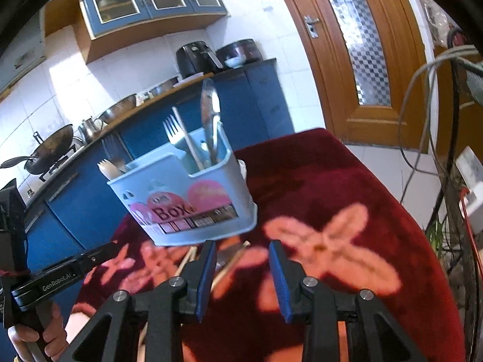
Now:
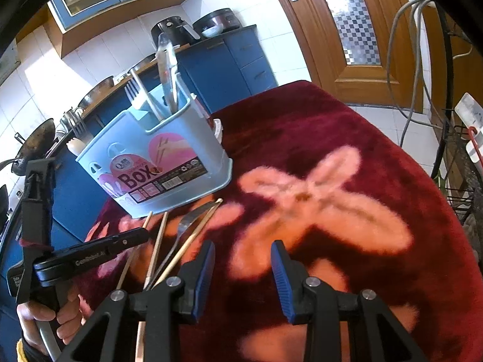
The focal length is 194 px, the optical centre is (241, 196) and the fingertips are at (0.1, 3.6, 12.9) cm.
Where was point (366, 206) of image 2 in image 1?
[368, 259]
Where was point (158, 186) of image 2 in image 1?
[190, 222]
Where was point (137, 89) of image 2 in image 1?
[177, 127]
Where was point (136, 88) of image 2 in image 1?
[175, 125]
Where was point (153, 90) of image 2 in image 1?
[192, 132]
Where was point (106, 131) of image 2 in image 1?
[147, 167]
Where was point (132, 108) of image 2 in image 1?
[172, 146]
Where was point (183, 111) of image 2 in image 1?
[225, 163]
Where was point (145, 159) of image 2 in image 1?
[183, 199]
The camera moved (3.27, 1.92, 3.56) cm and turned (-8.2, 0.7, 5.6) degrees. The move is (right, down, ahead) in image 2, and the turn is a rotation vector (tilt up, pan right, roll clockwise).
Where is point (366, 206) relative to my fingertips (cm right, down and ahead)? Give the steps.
Same point in image 1: (368, 259)
Lens distortion: too large to triangulate
Estimated depth: about 13.1 cm
Right of the camera: about 9.9 cm
Down from the camera: about 0.8 cm
From the fingertips = (right, down, depth) - fingertips = (9.9, 0.8, 13.1) - (0.1, 3.6, 12.9) = (9.8, -2.8, 0.2) cm
Between the fingers? no
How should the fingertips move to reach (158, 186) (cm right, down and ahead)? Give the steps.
Same point in image 1: (190, 222)
Lens distortion: too large to triangulate
Estimated depth: about 23.3 cm
Right of the camera: about -10.6 cm
Down from the camera: about -1.3 cm
From the fingertips = (right, down, depth) - fingertips = (-10.6, -1.3, 23.3) - (0.1, 3.6, 12.9) = (-10.7, -4.9, 10.4) cm
Between the fingers? no
